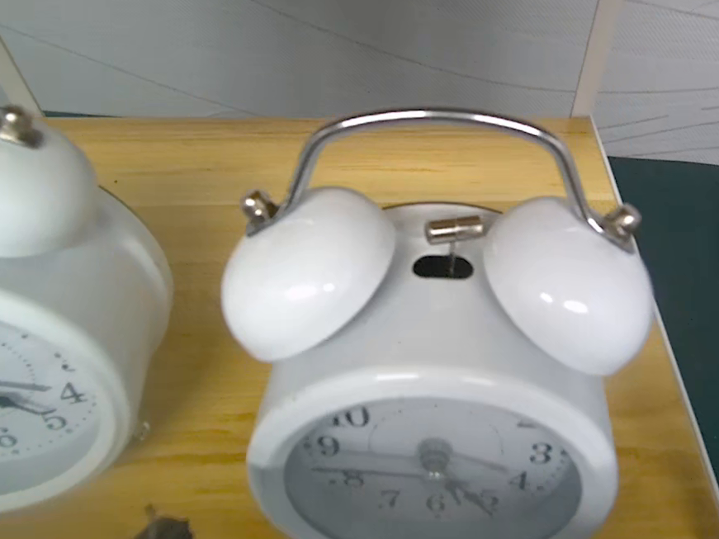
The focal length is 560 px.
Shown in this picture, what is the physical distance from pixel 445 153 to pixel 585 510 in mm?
182

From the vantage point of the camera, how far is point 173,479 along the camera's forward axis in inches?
7.28

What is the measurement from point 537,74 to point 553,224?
418 mm

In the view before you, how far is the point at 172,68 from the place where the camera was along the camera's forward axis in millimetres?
527

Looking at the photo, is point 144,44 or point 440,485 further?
point 144,44

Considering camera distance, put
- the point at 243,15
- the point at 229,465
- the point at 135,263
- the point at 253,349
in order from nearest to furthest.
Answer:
1. the point at 253,349
2. the point at 135,263
3. the point at 229,465
4. the point at 243,15

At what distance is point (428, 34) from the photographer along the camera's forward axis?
1.508 feet

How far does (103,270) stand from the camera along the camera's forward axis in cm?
15.0

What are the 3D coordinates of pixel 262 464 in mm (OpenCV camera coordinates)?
(-18, 36, 117)

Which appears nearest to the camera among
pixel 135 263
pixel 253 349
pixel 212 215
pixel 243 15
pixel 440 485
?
pixel 253 349

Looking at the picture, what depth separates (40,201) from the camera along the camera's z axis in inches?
5.08

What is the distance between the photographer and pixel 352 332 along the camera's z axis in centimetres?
10.5

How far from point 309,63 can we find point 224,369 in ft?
1.17

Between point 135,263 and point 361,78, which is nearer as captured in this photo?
point 135,263

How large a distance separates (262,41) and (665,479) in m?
0.45

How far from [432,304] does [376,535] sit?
0.223 feet

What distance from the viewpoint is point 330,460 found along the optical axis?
0.437 ft

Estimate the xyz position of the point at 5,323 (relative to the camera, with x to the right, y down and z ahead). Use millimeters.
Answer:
(-74, 10, 132)

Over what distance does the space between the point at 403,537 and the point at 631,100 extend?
45.1 cm

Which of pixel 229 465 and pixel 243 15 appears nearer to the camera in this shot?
pixel 229 465

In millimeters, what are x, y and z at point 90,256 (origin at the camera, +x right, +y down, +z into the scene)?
(-64, -4, 148)

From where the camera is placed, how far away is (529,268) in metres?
0.10

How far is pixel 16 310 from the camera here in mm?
131
